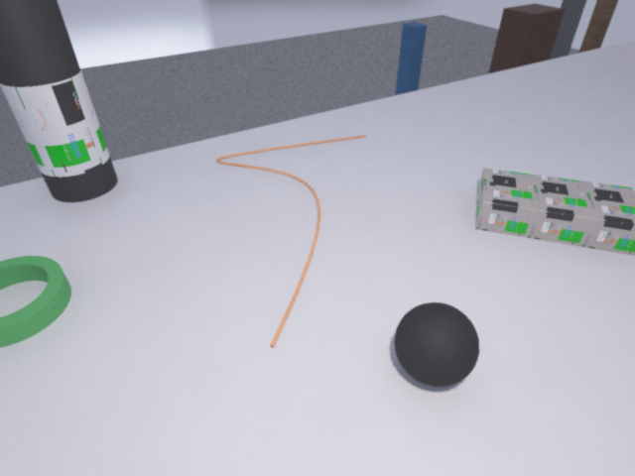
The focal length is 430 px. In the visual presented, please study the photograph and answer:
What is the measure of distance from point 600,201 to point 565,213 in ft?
0.19

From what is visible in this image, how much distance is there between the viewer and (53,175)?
0.55 metres

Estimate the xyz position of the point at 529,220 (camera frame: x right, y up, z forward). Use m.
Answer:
(0.245, 0.020, 0.494)

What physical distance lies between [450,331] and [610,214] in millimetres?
292

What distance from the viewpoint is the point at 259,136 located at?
28.89 inches

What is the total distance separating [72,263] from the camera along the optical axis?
0.48 m

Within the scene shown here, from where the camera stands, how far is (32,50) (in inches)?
18.20

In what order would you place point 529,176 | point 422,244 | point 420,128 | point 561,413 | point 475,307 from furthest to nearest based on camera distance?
point 420,128, point 529,176, point 422,244, point 475,307, point 561,413

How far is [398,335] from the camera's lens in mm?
342

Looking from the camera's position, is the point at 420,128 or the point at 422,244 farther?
the point at 420,128

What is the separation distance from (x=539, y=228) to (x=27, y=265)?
562 mm

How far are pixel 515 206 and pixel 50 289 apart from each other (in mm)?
498

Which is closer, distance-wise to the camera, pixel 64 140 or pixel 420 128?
pixel 64 140

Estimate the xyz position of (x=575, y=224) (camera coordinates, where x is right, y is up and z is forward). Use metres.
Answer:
(0.290, 0.015, 0.480)

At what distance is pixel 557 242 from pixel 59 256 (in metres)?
0.58

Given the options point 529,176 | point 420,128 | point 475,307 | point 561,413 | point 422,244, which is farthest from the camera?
point 420,128

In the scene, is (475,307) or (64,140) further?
(64,140)

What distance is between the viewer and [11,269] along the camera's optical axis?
443 millimetres

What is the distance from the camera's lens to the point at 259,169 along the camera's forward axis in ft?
2.10

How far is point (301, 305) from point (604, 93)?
842 mm

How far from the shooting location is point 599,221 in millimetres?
470

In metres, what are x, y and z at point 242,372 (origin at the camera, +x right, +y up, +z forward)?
(-0.064, -0.115, 0.367)

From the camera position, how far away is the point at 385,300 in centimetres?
43.1
